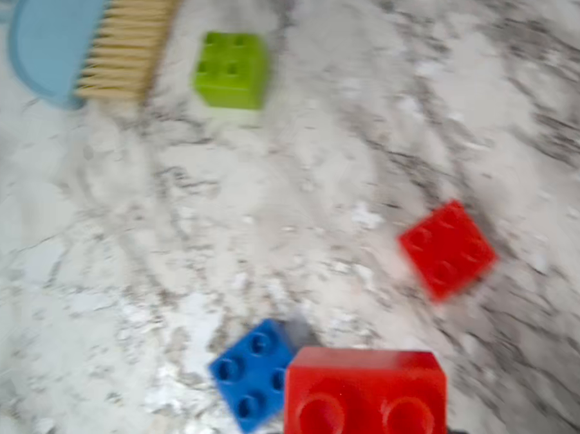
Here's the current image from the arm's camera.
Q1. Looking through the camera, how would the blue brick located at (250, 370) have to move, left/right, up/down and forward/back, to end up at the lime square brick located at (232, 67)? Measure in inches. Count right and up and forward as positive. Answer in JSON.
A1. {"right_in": -0.8, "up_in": 5.1, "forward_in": 1.8}

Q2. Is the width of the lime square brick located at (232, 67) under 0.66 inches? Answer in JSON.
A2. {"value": false}

